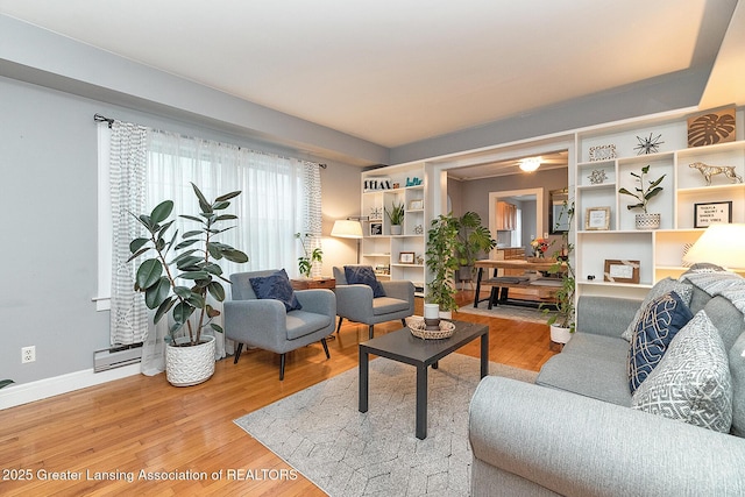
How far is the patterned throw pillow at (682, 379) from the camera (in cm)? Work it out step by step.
Opposite edges: (700, 310), (700, 427)
Real span ≈ 30.6 cm
Span in the image = 427 − 310 = 117 px
Focal length ≈ 340 px
Depth = focal length × real span ÷ span in the image = 340 × 30.6 ÷ 117 = 88.9 cm
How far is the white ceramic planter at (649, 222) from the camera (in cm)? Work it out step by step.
Opposite edges: (634, 221), (660, 221)
Real span ≈ 23.2 cm
Span in the image = 660 − 634 = 26 px
Depth = focal length × real span ÷ span in the image = 340 × 23.2 ÷ 26 = 303.4 cm
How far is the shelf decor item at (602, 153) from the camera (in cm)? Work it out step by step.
Opposite edges: (588, 154), (616, 151)
Real span ≈ 27.1 cm
Span in the image = √((616 − 588)² + (154 − 151)²) = 28 px
Depth = focal length × real span ÷ span in the image = 340 × 27.1 ÷ 28 = 329.1 cm
